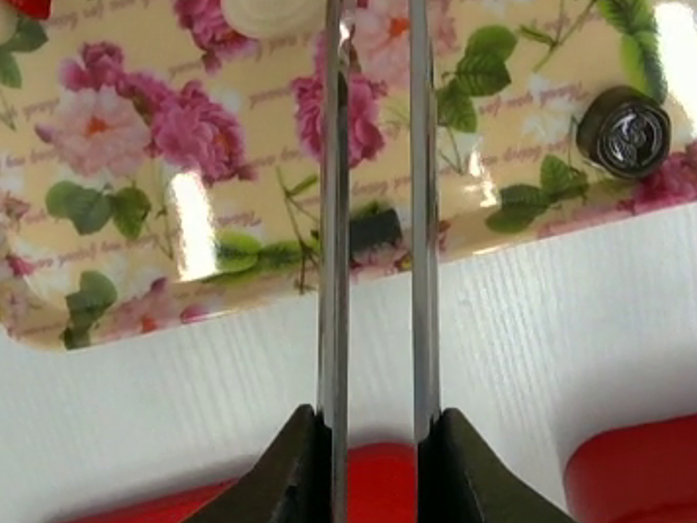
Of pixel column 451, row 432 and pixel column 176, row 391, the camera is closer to pixel column 451, row 432.
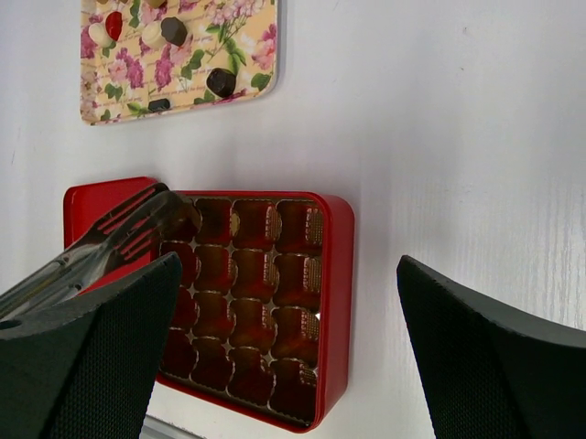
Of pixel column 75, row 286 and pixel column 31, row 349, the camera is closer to pixel column 31, row 349.
